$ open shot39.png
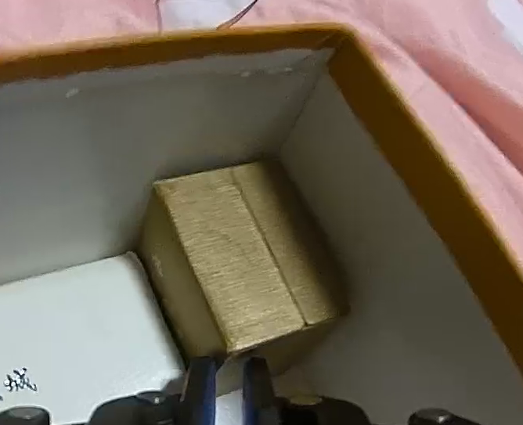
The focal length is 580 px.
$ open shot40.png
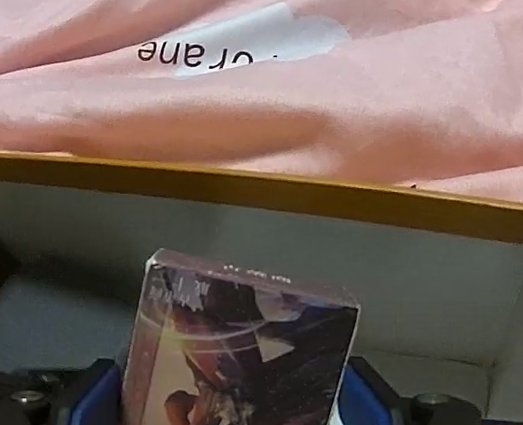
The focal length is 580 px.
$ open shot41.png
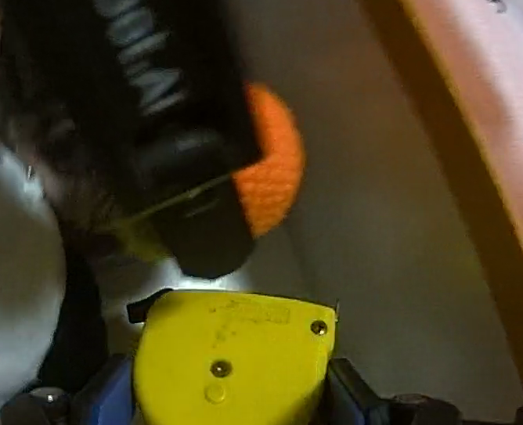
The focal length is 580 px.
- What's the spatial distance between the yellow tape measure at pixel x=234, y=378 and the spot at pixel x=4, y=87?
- 0.123 meters
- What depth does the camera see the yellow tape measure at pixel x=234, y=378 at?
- 0.129 meters from the camera.
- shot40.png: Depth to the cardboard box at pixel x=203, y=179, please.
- That's 0.179 meters.
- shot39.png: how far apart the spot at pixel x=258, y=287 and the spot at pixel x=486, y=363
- 0.068 meters or so.
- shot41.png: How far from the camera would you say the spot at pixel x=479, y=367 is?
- 0.145 meters, roughly.
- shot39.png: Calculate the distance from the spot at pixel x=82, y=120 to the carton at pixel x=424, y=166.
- approx 0.086 meters
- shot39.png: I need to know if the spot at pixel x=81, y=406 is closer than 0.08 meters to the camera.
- No.
